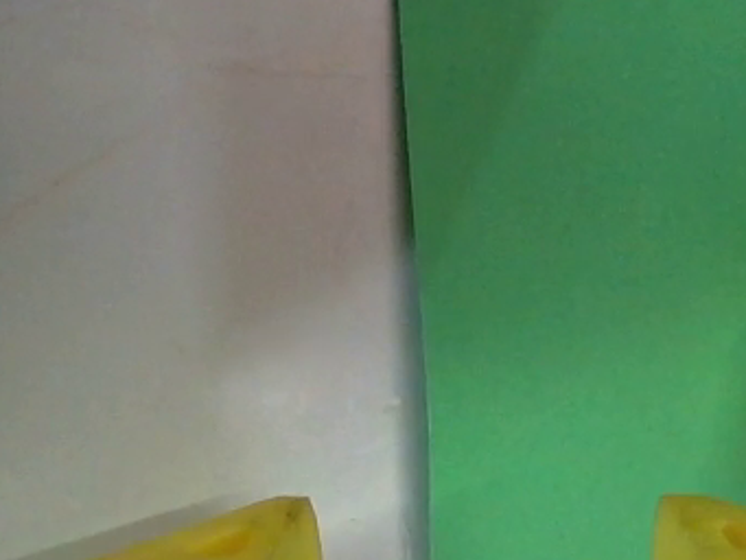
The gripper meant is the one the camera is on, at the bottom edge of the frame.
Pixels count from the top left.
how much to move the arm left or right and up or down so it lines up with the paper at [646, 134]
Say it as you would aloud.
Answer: Right: two centimetres / up: three centimetres.
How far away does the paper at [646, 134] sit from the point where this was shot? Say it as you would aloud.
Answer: Thirteen centimetres.
